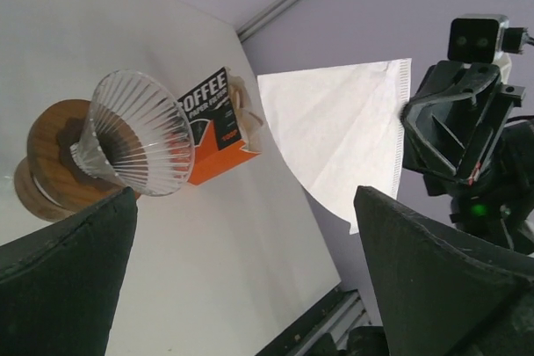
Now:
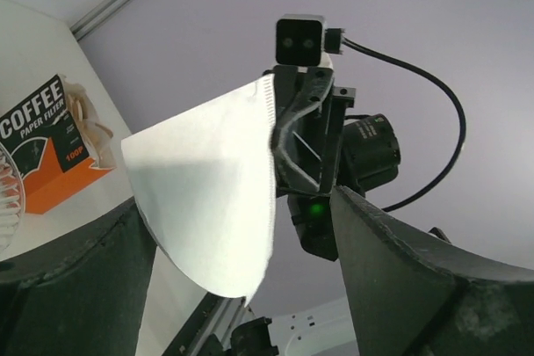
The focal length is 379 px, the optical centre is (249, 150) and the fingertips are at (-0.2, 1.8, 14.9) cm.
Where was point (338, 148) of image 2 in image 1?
[491, 139]
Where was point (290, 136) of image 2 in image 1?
[425, 115]
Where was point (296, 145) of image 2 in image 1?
[435, 128]
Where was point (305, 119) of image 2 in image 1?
[456, 110]
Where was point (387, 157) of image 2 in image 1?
out of view
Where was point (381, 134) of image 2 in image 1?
out of view
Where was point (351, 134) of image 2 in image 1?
[520, 132]
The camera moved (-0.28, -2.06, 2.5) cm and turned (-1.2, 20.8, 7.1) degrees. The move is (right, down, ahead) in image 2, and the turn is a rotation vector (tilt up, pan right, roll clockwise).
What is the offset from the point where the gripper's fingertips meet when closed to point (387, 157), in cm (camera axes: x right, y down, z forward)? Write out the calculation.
Same point in image 1: out of view, so can't triangulate
Depth: about 36.0 cm
Right of the camera = (x - centre x) * depth / focal length = (387 - 249) * 36.0 / 379 = 13.1 cm
Down from the camera = (y - centre y) * depth / focal length = (157 - 150) * 36.0 / 379 = 0.7 cm
From the fingertips = (right, down, depth) - fingertips = (13.1, 0.7, 36.0) - (-0.2, 1.8, 14.9) = (13.3, -1.1, 21.1) cm
Between the fingers? no
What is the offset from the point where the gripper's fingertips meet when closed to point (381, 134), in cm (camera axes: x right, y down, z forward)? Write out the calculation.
Same point in image 1: out of view, so can't triangulate
Depth: about 36.1 cm
Right of the camera = (x - centre x) * depth / focal length = (381 - 249) * 36.1 / 379 = 12.6 cm
Down from the camera = (y - centre y) * depth / focal length = (134 - 150) * 36.1 / 379 = -1.5 cm
From the fingertips = (right, down, depth) - fingertips = (12.6, -1.5, 36.1) - (-0.2, 1.8, 14.9) = (12.8, -3.3, 21.2) cm
Between the fingers? no
